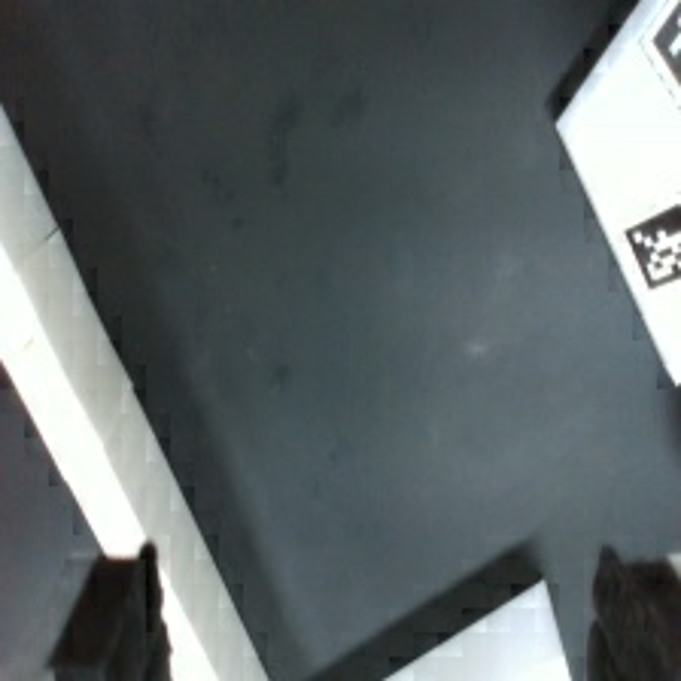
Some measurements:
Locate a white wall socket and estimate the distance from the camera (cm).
No white wall socket in this image.
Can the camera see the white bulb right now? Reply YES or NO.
NO.
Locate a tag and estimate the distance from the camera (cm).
[633, 153], 17.7 centimeters
